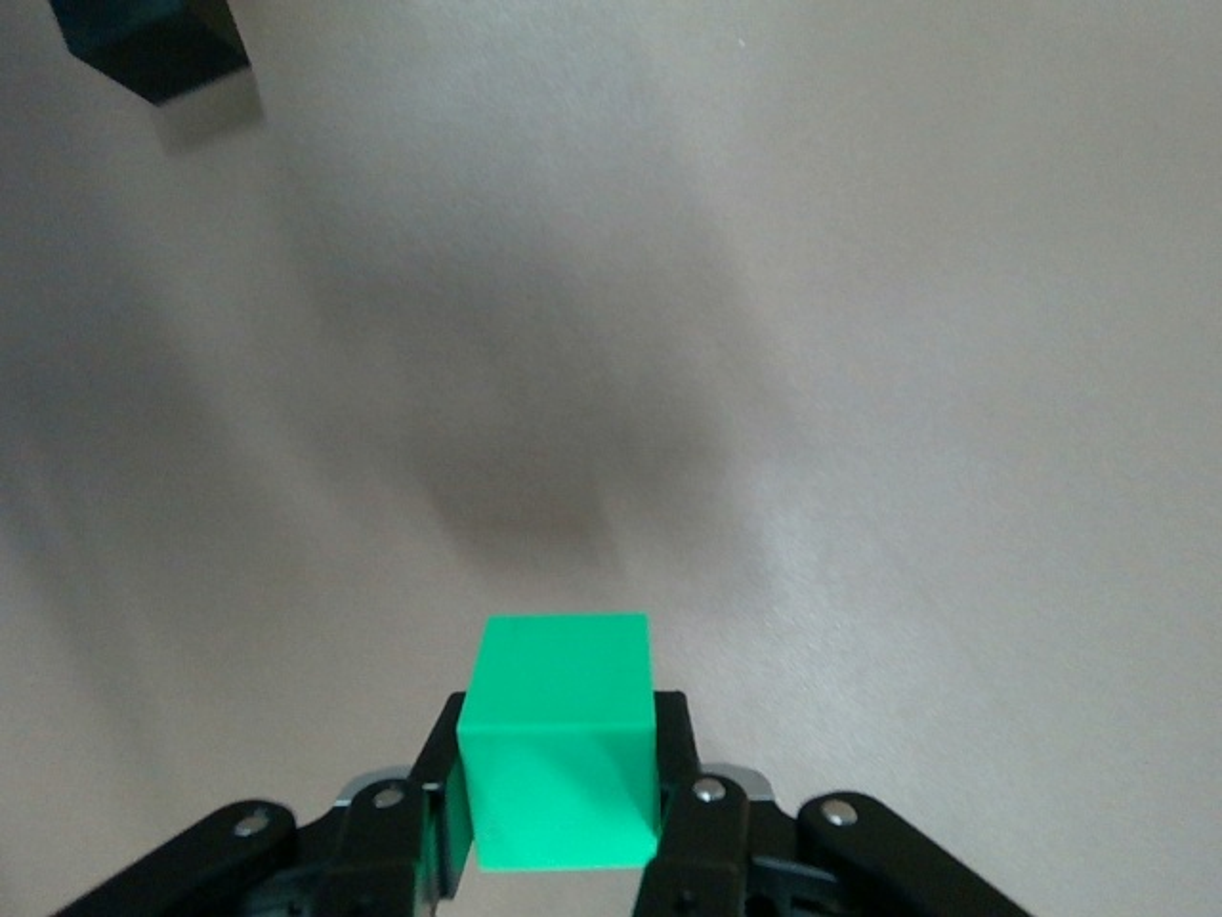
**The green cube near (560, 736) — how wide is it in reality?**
3cm

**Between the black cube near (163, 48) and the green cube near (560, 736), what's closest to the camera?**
the green cube

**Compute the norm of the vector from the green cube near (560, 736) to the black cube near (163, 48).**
23cm

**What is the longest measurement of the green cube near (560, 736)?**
5cm

